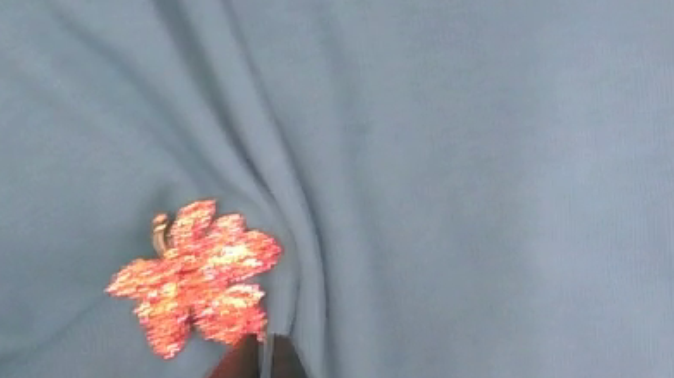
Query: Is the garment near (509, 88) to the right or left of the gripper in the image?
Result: right
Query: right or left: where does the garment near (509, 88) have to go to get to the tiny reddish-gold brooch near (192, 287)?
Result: left
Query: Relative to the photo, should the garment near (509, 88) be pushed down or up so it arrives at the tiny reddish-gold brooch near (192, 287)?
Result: down
